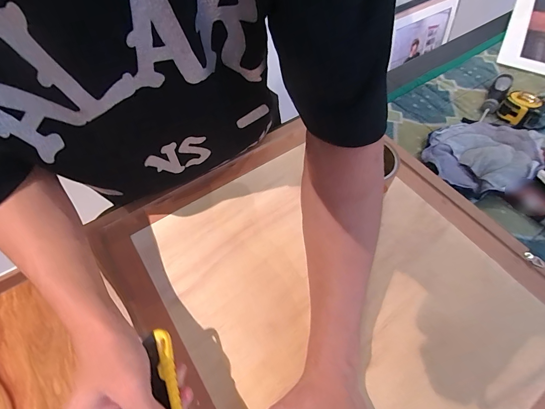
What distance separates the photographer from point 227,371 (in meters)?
0.312

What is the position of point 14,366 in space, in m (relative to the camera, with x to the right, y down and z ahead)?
(-0.865, 0.542, 1.001)

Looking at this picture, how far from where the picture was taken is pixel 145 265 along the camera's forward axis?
374mm

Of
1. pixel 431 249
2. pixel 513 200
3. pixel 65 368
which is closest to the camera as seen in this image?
pixel 431 249

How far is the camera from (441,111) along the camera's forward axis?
53.8cm

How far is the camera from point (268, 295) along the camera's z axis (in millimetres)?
354

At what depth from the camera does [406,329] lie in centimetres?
33.0

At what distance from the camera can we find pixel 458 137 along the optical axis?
1.598 feet

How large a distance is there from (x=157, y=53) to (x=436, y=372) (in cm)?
38.9

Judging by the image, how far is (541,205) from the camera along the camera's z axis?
0.409 m

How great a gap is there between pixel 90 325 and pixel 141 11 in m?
0.233

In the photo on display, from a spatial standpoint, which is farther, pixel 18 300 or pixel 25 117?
pixel 18 300

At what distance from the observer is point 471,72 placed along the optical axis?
23.40 inches

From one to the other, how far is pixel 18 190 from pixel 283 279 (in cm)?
28.0

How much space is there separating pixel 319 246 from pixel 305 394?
0.128m

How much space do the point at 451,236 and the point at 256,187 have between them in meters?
0.272

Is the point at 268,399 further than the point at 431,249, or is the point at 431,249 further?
the point at 431,249

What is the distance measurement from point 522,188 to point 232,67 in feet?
1.390

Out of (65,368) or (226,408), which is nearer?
(226,408)

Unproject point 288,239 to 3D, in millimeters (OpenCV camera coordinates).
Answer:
(21, 46, 389)

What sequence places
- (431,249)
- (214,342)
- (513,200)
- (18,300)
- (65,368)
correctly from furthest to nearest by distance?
(18,300) → (65,368) → (513,200) → (431,249) → (214,342)

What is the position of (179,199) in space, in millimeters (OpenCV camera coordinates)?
(-134, -6, 429)

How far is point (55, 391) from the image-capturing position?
0.961 metres
